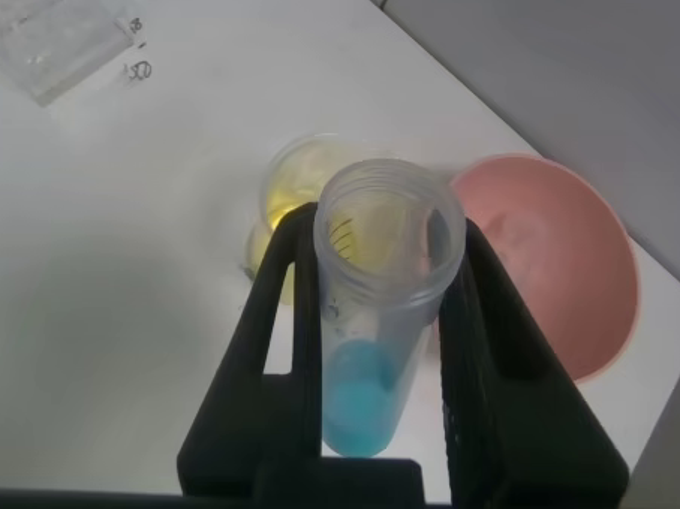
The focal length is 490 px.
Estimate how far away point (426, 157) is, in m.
0.39
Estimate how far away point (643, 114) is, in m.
0.33
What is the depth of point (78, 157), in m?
0.33
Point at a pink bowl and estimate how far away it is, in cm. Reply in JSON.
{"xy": [553, 229], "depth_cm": 35.9}
